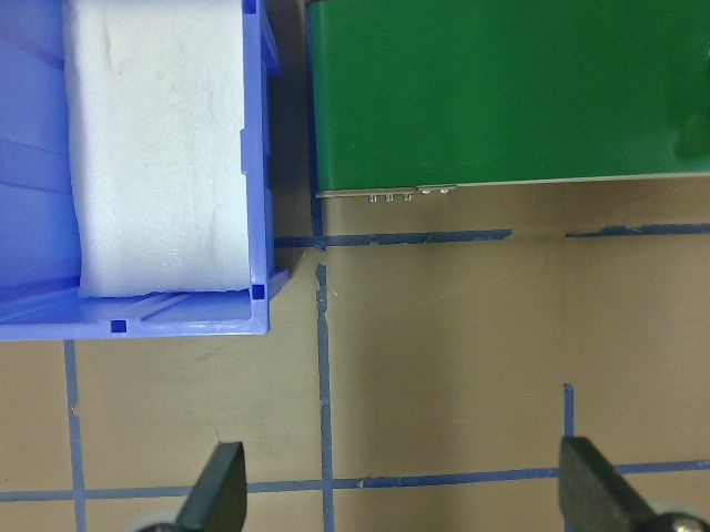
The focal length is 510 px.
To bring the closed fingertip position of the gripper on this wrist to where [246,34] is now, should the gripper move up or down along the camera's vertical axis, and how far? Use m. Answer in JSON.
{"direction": "up", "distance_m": 0.211}

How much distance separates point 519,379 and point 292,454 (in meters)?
0.233

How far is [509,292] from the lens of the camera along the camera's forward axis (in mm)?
495

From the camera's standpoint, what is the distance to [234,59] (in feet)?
1.449

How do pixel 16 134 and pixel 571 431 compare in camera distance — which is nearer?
pixel 16 134

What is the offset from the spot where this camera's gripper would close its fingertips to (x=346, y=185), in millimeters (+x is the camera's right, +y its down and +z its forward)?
(-21, -123, 251)

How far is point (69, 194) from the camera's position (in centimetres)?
44.6

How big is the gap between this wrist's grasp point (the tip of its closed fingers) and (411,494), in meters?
0.385

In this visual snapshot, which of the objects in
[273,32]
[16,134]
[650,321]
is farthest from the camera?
[650,321]

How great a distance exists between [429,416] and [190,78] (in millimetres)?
379

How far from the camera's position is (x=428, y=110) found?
0.410 meters

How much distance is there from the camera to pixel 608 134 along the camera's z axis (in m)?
0.416

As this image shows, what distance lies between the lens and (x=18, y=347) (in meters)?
0.481

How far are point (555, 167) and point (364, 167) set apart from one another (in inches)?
6.08

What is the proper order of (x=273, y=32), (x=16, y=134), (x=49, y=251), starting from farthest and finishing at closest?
(x=273, y=32), (x=49, y=251), (x=16, y=134)

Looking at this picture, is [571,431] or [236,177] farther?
[571,431]

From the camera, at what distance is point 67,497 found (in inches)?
19.40

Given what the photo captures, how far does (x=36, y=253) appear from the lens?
0.403m

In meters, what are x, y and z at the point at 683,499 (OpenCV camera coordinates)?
(0.329, 0.234, 0.516)

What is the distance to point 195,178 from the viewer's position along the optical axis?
44.5 cm

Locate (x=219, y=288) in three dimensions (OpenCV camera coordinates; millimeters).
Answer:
(-122, 18, 454)

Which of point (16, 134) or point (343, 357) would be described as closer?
point (16, 134)

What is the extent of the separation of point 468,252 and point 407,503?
10.01 inches

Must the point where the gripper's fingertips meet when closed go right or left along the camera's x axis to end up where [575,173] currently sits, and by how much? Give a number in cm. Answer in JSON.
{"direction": "right", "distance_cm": 16.4}

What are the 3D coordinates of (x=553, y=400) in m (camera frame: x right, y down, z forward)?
(0.191, 0.130, 0.504)

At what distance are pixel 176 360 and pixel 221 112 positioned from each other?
0.233 metres

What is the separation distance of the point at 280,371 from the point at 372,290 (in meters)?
0.117
